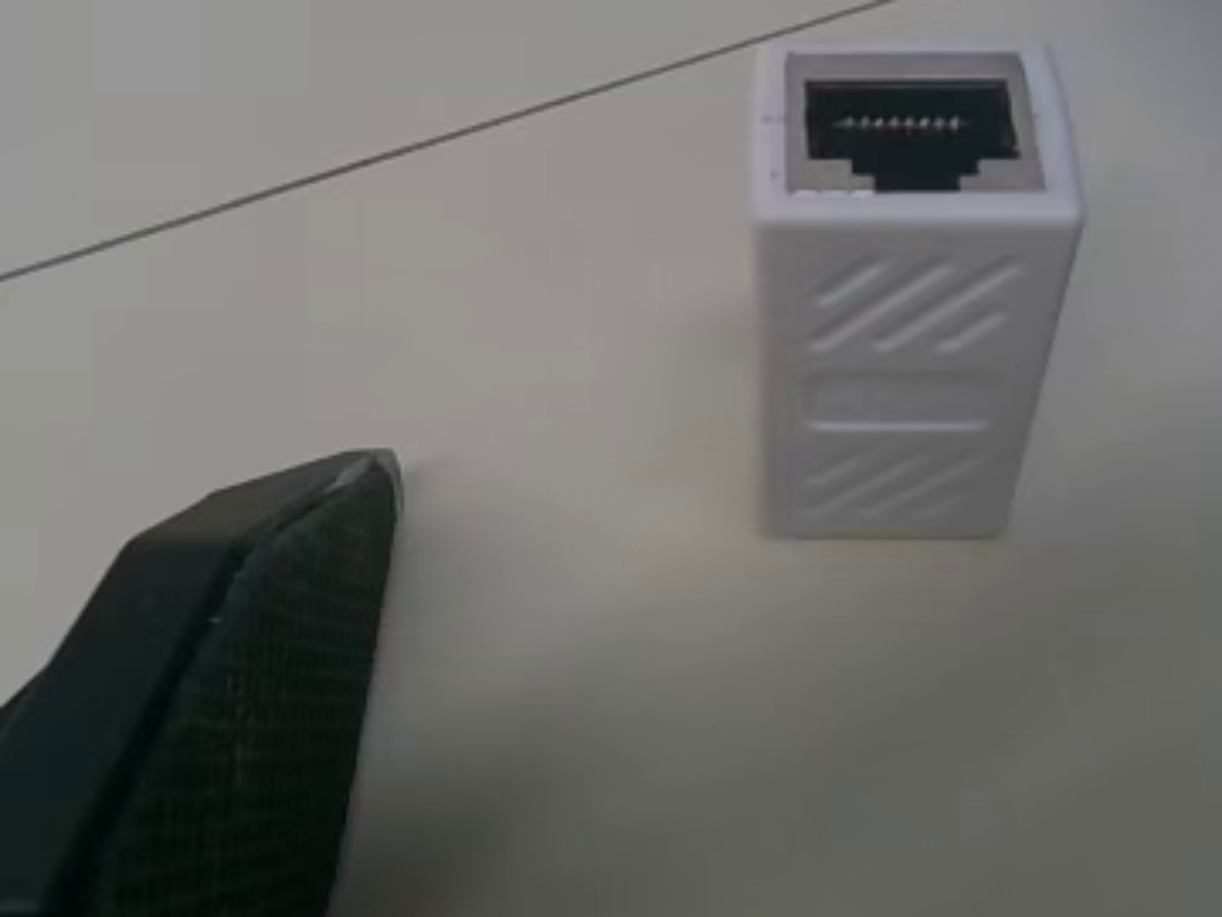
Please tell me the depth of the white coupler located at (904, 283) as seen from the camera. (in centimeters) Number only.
8.7
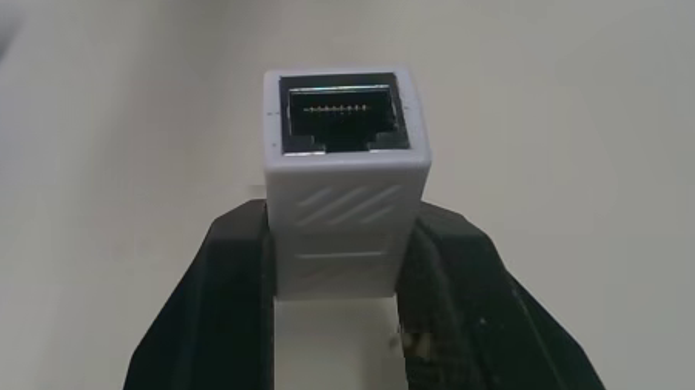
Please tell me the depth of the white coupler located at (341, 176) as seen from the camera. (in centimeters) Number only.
7.7
